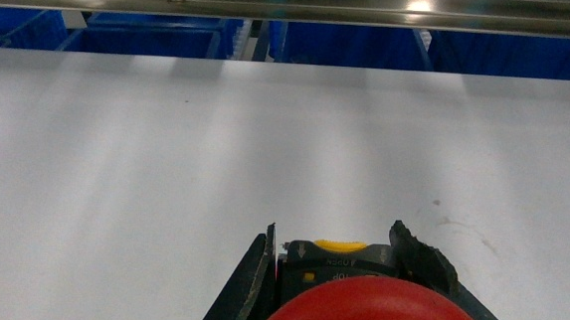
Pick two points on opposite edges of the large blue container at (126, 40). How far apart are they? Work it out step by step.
True size ≈ 36.8 cm
Opposite edges: (68, 37), (220, 45)
Apparent size = √((220 − 68)² + (45 − 37)²) = 152 px
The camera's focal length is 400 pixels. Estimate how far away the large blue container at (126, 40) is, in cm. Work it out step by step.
Depth = focal length × true size ÷ apparent size = 400 × 36.8 ÷ 152 = 96.8 cm
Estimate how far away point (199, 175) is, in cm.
35.4
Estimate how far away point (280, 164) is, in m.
0.365
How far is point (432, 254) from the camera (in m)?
0.079
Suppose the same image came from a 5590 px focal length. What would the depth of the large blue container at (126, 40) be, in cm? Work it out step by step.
Depth = focal length × true size ÷ apparent size = 5590 × 36.8 ÷ 152 = 1353.4 cm
